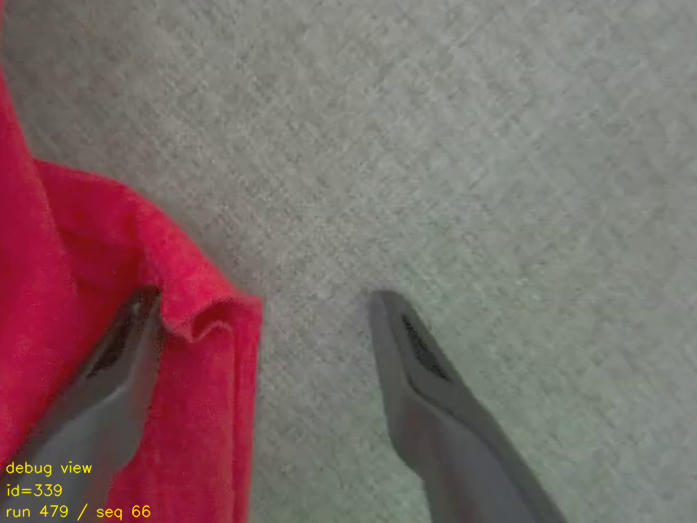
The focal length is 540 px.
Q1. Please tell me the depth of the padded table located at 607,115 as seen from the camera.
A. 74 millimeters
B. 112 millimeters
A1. B

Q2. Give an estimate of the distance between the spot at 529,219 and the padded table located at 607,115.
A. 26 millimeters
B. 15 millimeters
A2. A

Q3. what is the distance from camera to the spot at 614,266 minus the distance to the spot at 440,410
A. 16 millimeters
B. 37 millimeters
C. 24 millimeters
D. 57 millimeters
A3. B

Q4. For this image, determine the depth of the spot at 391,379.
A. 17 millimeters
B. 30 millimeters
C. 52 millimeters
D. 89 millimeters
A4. D

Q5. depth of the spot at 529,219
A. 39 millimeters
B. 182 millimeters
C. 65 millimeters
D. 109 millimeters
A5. D

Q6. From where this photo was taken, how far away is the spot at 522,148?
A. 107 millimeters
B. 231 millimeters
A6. A

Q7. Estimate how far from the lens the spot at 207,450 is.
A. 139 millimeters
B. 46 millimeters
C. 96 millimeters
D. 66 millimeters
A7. C

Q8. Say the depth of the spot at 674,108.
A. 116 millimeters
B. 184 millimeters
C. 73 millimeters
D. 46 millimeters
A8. A

